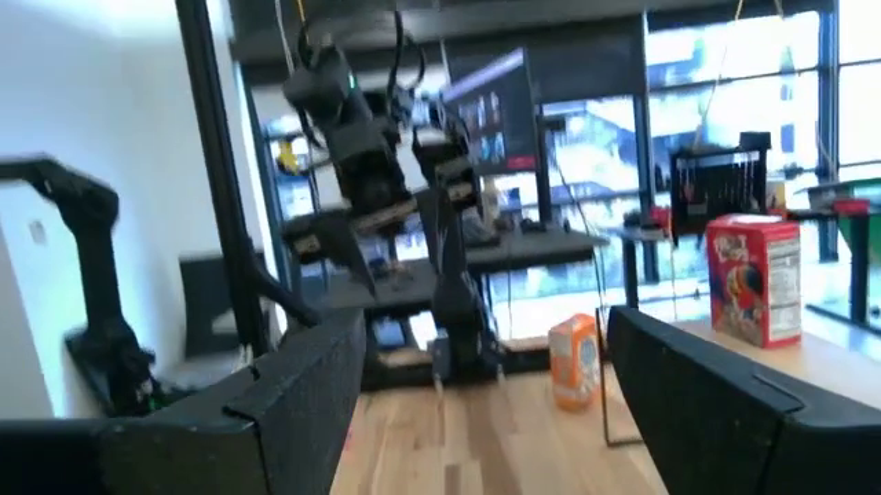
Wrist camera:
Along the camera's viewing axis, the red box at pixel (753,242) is 0.43 metres out.
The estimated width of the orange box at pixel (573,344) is 0.07 metres.
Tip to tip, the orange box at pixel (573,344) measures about 0.13 metres.
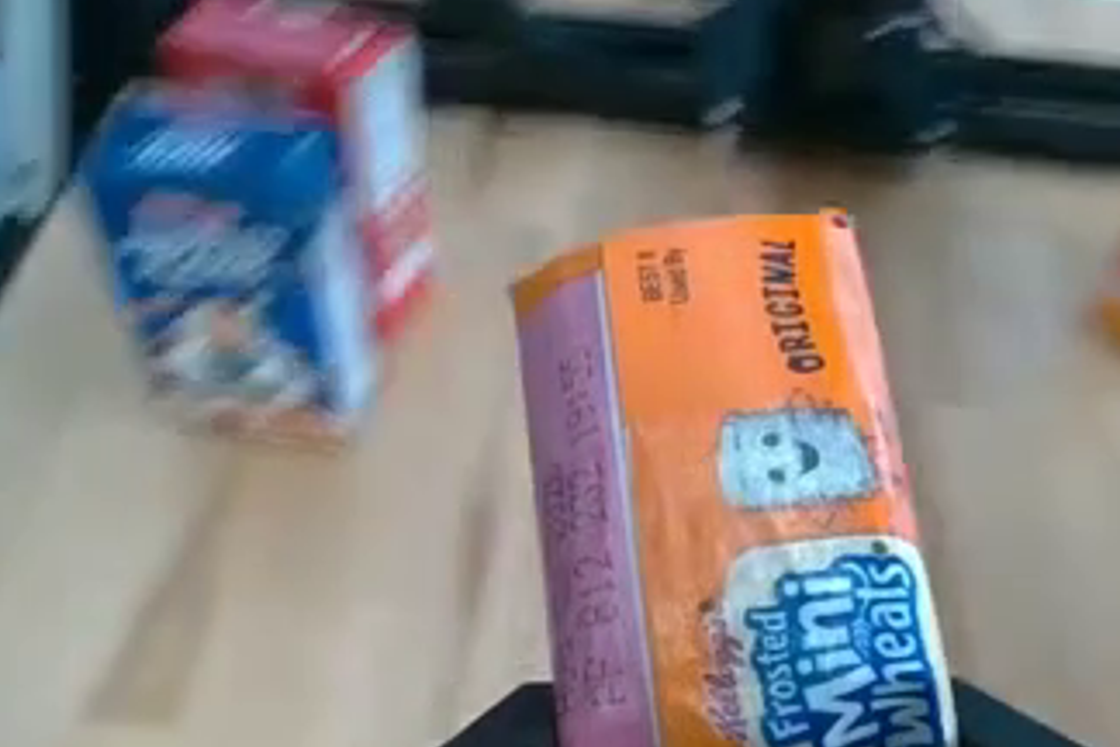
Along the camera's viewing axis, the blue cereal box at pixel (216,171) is 0.35 metres out.
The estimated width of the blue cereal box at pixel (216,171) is 0.08 metres.
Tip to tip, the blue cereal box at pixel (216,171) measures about 0.12 metres.
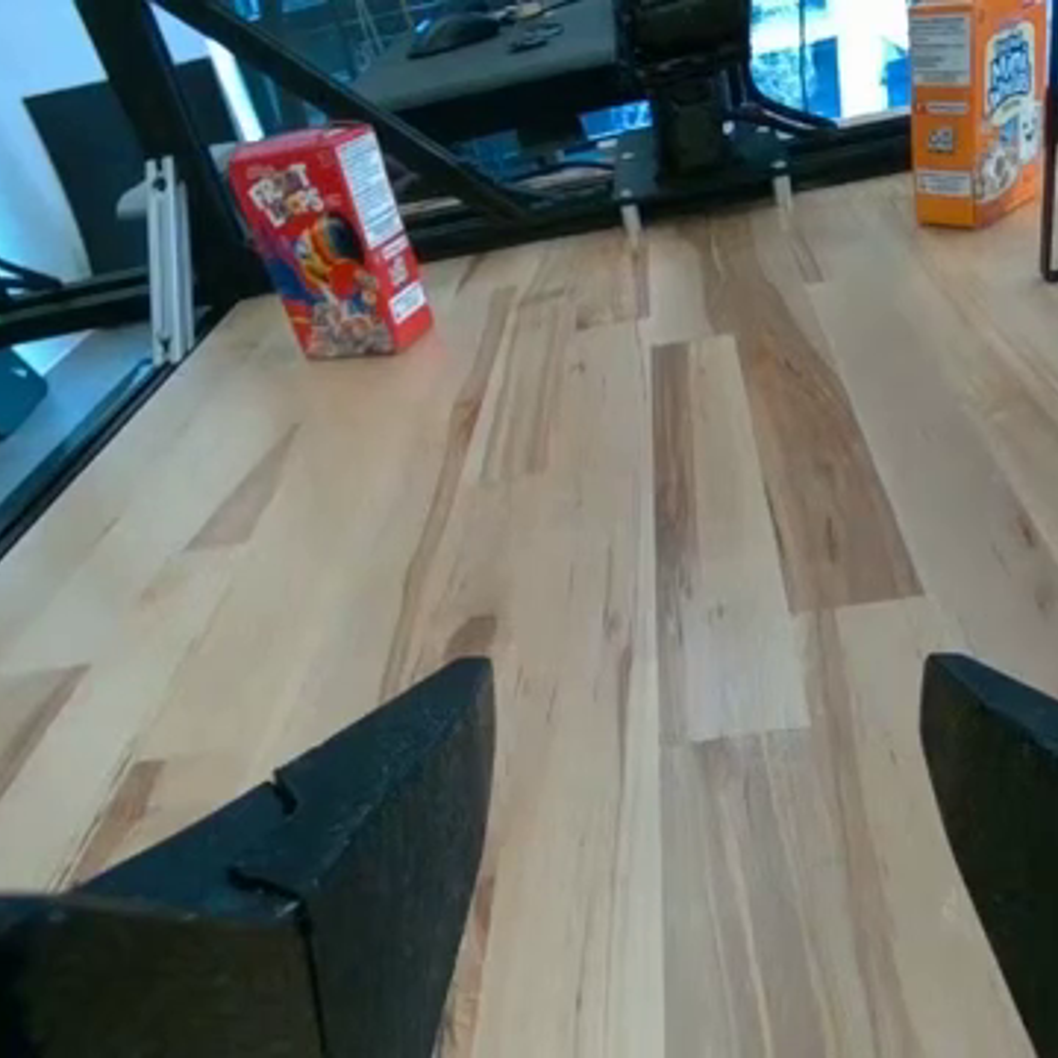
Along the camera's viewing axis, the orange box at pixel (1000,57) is 0.52 metres out.
